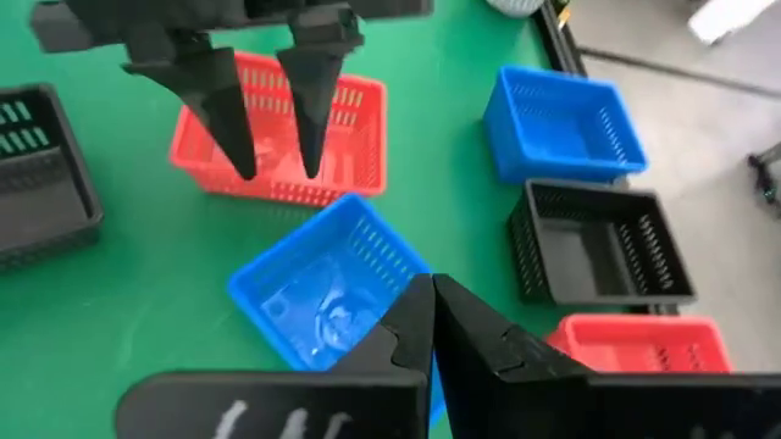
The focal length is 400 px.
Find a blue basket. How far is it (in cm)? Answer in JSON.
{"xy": [559, 129], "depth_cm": 46.3}
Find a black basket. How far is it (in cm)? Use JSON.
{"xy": [594, 250], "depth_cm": 40.3}
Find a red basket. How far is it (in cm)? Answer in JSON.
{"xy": [354, 151], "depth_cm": 36.2}
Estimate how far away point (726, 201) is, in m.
1.87
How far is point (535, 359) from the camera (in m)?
0.06
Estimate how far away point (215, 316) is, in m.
0.28
